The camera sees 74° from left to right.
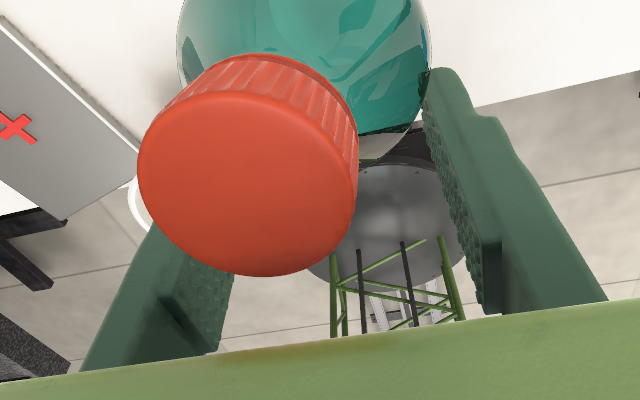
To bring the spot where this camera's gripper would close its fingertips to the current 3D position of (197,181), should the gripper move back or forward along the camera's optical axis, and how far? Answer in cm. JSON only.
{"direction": "back", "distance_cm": 8.4}

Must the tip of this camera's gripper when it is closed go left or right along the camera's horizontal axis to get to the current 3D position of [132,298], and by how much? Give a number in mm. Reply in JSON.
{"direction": "left", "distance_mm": 40}

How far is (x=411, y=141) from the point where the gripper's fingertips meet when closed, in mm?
990

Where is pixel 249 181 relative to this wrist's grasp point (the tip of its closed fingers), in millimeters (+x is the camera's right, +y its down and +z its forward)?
(-13, 27, -85)

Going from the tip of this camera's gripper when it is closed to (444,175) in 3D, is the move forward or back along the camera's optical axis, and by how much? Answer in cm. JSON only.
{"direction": "back", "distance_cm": 4.2}

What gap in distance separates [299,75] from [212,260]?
1.26 inches

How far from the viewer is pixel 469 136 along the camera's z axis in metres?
0.093

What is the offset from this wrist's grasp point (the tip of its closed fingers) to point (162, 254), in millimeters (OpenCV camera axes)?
(-37, 41, -53)

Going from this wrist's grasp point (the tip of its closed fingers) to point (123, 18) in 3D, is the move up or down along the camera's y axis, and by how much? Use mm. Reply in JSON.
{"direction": "up", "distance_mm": 83}

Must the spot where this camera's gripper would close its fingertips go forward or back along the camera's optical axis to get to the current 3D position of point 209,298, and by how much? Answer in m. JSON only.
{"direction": "back", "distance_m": 0.048}

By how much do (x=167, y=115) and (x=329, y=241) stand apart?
0.093 ft

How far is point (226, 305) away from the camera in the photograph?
4.04 inches

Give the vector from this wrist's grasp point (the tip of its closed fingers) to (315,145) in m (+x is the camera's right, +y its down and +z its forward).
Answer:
(-0.004, 0.022, -0.089)

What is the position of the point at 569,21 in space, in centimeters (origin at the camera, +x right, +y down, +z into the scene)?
(15.3, -11.0, 26.0)

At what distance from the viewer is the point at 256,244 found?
6.5cm

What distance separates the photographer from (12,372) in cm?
115.2

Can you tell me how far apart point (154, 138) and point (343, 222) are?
0.093 ft

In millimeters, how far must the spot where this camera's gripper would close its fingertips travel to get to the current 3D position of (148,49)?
187

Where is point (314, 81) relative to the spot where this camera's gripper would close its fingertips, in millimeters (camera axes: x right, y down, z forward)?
(-5, 12, -81)

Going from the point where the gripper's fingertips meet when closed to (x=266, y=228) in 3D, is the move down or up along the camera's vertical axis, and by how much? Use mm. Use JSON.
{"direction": "down", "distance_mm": 33}
